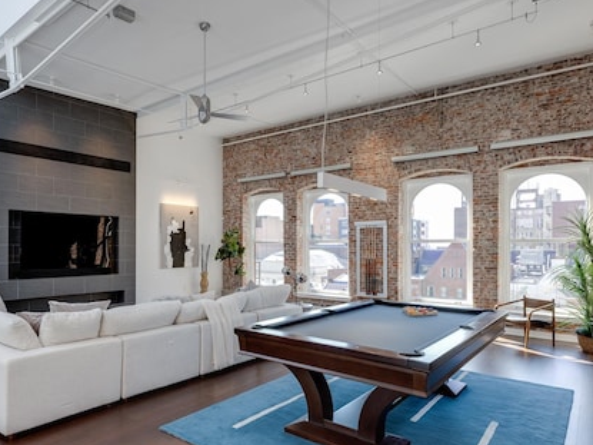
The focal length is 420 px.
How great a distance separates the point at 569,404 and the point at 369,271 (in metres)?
4.34

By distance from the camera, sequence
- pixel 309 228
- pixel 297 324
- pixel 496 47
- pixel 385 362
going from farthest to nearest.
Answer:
pixel 309 228 > pixel 496 47 > pixel 297 324 > pixel 385 362

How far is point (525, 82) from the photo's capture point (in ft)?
23.0

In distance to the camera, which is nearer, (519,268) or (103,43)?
(103,43)

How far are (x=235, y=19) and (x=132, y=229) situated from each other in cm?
438

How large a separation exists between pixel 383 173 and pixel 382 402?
5734 millimetres

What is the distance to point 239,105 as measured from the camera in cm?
765

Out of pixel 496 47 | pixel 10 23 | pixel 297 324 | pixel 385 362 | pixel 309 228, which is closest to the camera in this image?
pixel 385 362

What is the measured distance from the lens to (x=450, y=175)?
7.66 m

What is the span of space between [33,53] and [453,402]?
20.5ft

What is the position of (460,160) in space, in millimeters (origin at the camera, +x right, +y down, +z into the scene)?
(2593, -967, 7409)

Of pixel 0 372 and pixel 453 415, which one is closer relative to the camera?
pixel 0 372

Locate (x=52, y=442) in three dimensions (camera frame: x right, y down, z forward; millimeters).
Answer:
(-1730, 1562, 2654)

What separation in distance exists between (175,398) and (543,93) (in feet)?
21.7

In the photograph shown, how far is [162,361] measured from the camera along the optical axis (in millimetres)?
3747

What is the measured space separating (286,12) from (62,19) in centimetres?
247

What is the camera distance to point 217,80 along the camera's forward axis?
6.47 m

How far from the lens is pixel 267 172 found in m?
9.56

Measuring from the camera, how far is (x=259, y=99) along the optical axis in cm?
717

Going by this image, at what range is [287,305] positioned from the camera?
5593mm

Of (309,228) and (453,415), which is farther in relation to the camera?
(309,228)

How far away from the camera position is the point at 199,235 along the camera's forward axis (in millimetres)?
9484

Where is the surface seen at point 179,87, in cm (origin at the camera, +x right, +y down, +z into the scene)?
(-194, -218, 681)
